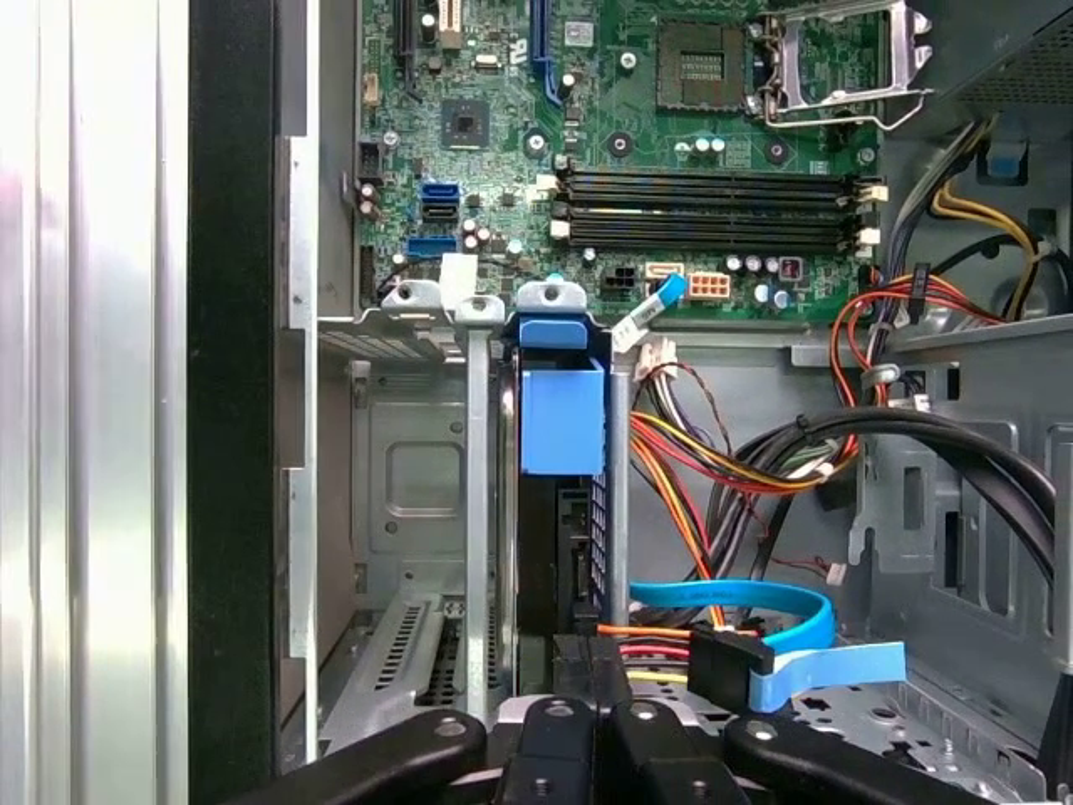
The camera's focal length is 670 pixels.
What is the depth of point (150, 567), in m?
0.317
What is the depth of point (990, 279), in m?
0.331
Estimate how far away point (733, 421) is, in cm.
32.6
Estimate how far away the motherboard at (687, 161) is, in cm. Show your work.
Physical span ≈ 24.4 cm
Edge pixels: (357, 161), (877, 161)
Span in the image = 877 - 357 = 520 px
Depth = focal length · physical span / span in the image = 670 · 24.4 / 520 = 31.4 cm
